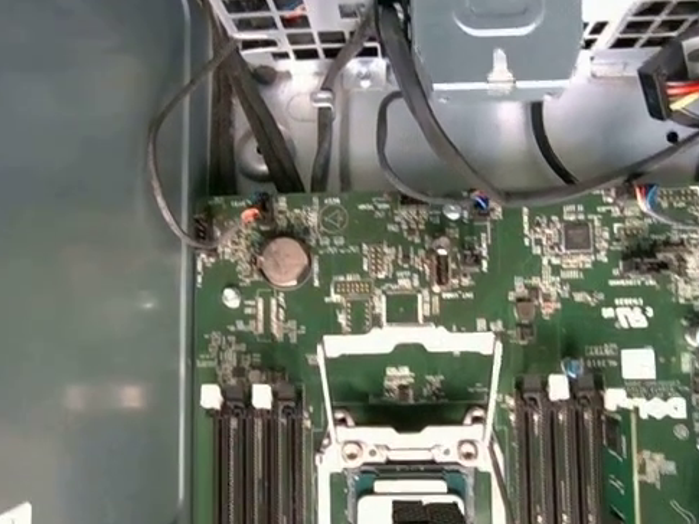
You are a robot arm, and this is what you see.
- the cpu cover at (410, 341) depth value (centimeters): 23.5
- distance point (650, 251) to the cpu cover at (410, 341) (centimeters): 10.7
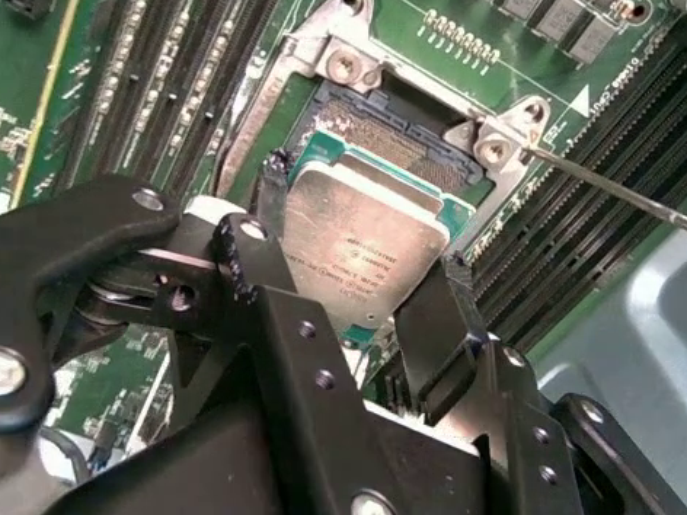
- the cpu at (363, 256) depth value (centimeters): 14.5
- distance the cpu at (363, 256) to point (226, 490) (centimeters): 8.7
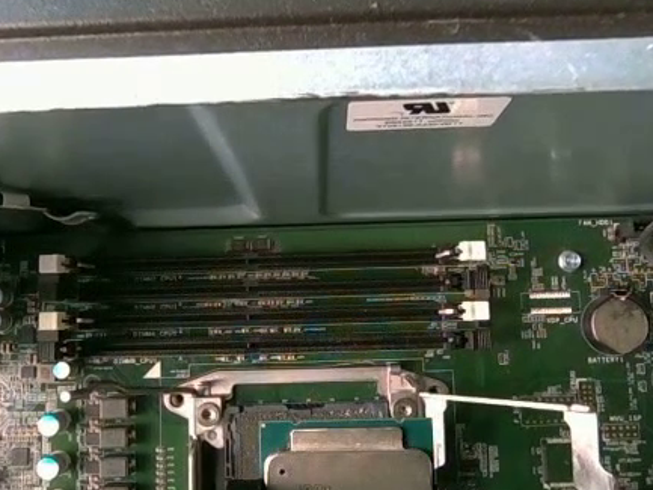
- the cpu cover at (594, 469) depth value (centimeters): 16.6
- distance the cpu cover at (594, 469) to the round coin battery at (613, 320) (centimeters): 6.6
